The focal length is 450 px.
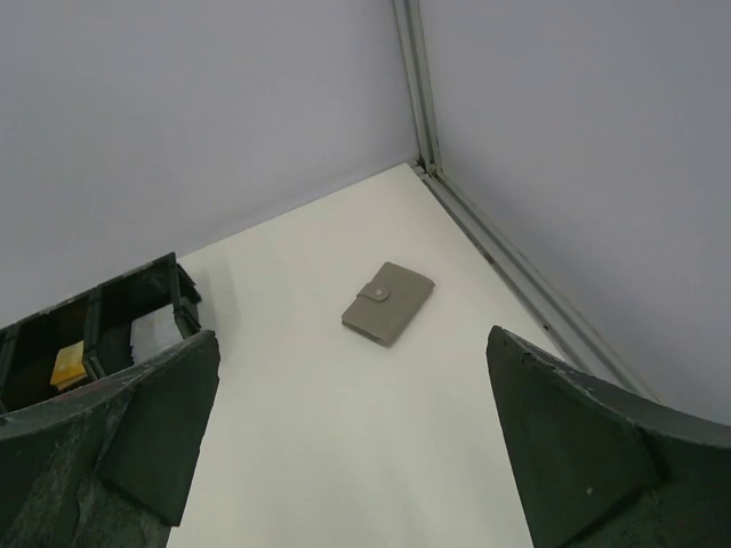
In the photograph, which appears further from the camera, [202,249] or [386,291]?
[202,249]

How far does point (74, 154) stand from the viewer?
626 millimetres

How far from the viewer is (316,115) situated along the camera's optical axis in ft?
2.33

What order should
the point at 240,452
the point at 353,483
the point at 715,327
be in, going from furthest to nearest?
1. the point at 240,452
2. the point at 353,483
3. the point at 715,327

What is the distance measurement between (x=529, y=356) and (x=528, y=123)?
42.3 centimetres

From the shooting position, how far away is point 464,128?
2.085ft

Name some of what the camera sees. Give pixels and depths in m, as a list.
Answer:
- card holder (388, 303): 0.566 m

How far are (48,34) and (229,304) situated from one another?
0.40m

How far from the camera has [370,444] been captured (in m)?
0.46

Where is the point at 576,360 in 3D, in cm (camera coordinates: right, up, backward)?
(22.6, -8.8, -47.7)

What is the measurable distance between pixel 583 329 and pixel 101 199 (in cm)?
69.5

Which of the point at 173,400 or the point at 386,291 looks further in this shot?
the point at 386,291

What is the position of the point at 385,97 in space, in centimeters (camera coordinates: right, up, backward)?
(3.3, 29.5, -73.1)

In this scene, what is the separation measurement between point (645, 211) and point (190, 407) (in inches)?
14.90

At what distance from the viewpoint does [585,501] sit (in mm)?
86

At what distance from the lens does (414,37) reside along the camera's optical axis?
25.93 inches

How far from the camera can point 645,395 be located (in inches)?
17.03

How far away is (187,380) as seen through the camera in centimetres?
11.9
